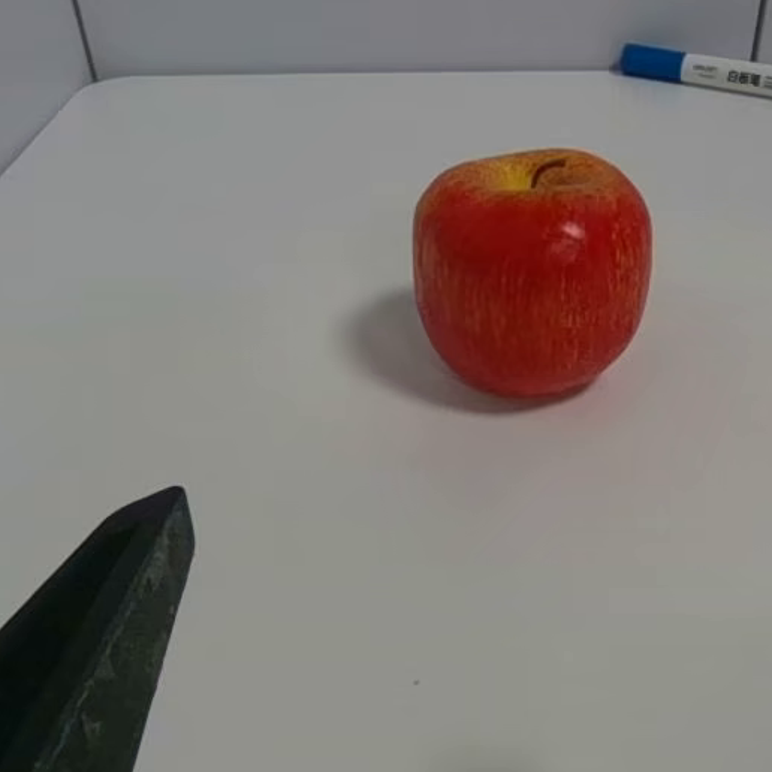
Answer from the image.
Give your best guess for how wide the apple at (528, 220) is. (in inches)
3.2
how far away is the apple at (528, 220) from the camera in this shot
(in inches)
12.2
